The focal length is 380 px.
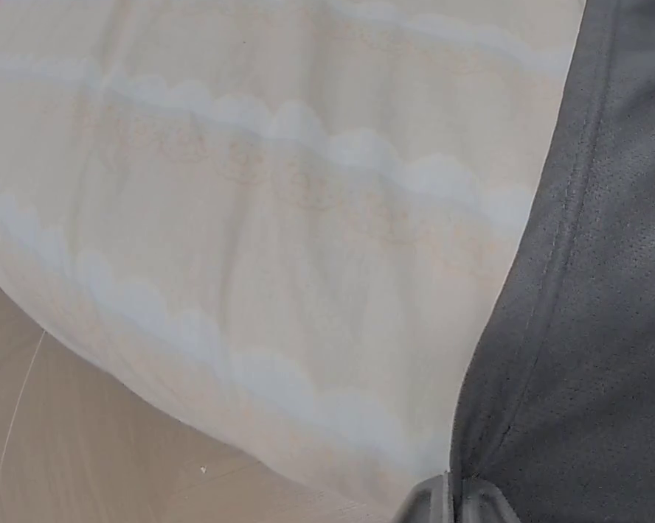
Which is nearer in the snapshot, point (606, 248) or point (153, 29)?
point (606, 248)

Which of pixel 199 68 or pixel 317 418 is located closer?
pixel 317 418

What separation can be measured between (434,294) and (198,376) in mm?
78

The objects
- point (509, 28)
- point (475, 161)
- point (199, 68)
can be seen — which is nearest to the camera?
point (475, 161)

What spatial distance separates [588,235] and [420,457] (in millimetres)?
81

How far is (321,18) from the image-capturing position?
158mm

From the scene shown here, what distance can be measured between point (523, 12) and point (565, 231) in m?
0.115

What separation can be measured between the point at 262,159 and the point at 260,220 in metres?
0.023

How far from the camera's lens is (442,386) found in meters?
0.095

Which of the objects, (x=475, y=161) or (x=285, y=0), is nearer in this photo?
(x=475, y=161)

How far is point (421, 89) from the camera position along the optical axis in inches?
5.18

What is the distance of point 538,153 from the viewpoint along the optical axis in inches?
4.37

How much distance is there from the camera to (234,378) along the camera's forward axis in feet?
0.380

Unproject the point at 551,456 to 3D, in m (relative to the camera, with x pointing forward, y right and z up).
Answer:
(0.085, 0.059, -0.055)

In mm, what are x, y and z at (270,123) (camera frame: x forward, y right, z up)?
(138, -22, 49)

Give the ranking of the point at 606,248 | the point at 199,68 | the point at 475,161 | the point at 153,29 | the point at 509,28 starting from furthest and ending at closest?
the point at 153,29
the point at 199,68
the point at 509,28
the point at 475,161
the point at 606,248

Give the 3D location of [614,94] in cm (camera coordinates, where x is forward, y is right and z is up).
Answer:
(11.0, 10.2, 6.7)

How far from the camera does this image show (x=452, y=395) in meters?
0.094

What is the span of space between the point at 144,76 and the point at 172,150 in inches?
2.15

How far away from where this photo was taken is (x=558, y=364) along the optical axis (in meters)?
0.089

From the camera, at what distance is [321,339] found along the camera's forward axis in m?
0.108

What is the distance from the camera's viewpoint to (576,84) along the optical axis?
116mm

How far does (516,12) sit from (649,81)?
67mm
